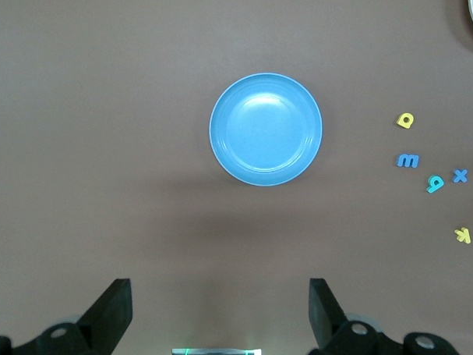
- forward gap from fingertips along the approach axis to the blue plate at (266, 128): 387 mm
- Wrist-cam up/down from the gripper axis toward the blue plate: up
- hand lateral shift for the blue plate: right 56 mm
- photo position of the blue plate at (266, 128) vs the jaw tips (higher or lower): higher
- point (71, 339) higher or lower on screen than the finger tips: lower
